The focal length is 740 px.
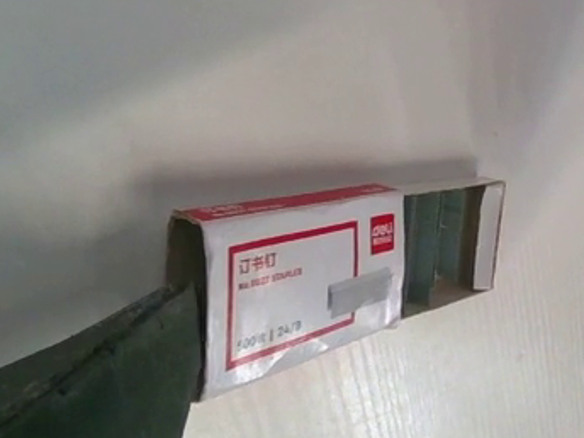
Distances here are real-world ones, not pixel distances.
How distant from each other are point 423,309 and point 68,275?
0.379 ft

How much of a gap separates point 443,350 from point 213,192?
0.376 feet

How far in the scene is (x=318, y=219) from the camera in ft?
0.57

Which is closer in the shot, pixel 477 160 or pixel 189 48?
pixel 189 48

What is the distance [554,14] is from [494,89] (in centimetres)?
4.7

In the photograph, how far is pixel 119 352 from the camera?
0.12 metres

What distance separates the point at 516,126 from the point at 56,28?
166 mm

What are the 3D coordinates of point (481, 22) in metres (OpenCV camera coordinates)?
(0.060, -0.063, 0.226)

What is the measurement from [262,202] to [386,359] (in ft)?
0.25

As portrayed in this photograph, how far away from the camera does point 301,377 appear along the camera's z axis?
0.20 metres

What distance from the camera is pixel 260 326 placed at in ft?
0.54

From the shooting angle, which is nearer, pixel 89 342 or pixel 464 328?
pixel 89 342

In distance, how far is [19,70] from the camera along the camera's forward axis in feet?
0.44

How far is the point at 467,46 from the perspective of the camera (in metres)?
0.22

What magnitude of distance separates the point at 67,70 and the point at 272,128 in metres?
0.05

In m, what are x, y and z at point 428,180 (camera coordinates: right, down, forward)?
(0.042, -0.012, 0.221)

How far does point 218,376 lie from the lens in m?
0.16

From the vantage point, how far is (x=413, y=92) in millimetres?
209

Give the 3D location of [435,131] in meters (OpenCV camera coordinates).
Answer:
(0.044, -0.027, 0.219)

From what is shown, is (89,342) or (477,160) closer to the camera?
(89,342)

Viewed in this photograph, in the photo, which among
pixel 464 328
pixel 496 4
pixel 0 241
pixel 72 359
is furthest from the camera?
pixel 464 328

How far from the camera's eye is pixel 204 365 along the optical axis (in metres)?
0.16

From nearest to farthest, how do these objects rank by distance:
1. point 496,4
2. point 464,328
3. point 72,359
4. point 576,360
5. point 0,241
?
point 72,359 < point 0,241 < point 496,4 < point 464,328 < point 576,360
